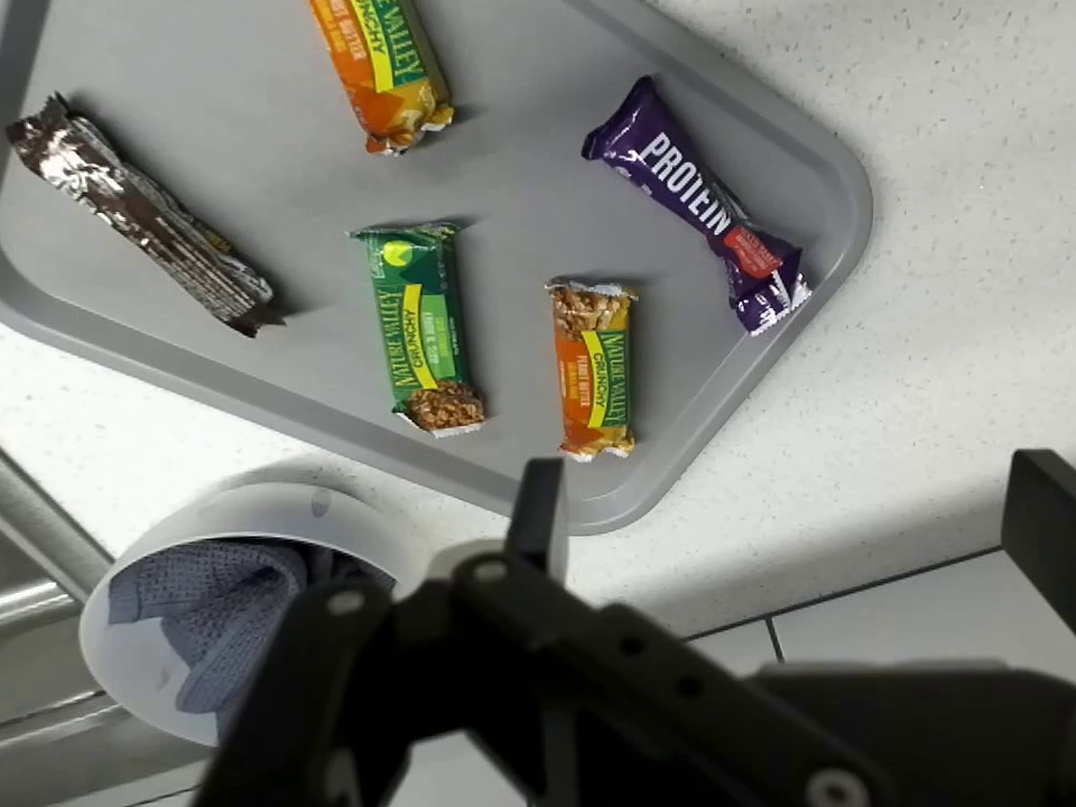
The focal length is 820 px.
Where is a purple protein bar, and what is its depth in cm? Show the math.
Location: (697, 207)
Edge pixels: (613, 113), (795, 306)
Span in the image = √((795 - 613)² + (306 - 113)²) = 265 px
True span ≈ 14.0 cm
Distance from the camera = focal length · true span / span in the image = 820 · 14.0 / 265 = 43.3 cm
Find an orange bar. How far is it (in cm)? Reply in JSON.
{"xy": [594, 369], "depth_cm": 46.5}
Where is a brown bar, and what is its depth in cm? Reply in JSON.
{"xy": [145, 214], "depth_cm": 38.4}
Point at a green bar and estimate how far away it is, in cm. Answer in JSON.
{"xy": [423, 331], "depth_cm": 44.2}
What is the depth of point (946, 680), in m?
0.092
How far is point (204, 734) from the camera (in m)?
0.510
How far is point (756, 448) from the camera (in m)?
0.552
